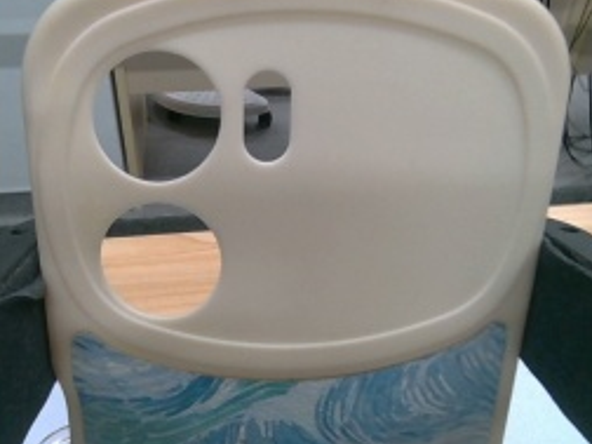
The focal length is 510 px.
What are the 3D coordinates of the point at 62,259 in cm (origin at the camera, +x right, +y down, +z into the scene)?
(-3.5, 0.6, 7.3)

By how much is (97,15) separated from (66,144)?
1.8 centimetres

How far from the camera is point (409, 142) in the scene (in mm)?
75

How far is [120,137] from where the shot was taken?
1.28m

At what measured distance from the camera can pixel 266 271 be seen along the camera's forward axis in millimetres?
78

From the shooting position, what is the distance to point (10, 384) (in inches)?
2.74

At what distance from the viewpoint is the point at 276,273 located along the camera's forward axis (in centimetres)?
7.8

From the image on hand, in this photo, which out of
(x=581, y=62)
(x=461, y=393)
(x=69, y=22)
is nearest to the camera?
(x=69, y=22)

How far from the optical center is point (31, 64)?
6.5cm

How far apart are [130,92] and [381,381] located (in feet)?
4.23

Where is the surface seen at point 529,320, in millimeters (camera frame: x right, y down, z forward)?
(39, 17, 92)

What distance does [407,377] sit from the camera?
85 millimetres

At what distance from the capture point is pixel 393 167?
0.07 m

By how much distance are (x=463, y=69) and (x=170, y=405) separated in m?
0.07

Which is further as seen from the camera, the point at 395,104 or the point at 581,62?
the point at 581,62

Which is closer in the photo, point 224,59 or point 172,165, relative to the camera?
point 224,59

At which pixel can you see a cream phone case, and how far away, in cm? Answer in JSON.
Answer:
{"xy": [299, 233], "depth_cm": 7.7}
